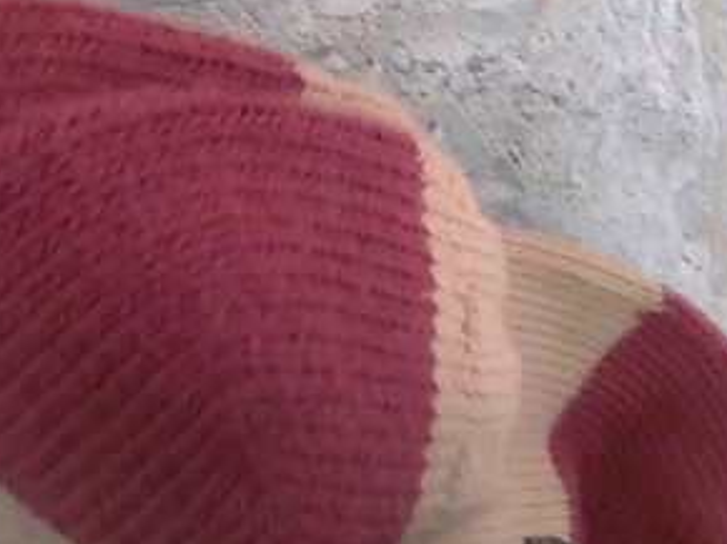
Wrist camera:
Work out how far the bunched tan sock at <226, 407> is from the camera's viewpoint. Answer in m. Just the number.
0.078

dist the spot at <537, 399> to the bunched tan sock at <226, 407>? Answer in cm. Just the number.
7.7

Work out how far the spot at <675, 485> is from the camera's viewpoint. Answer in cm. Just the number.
14.4

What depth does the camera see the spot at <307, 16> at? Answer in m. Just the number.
0.133

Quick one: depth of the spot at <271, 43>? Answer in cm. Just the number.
13.0

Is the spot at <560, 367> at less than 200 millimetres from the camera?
Yes.

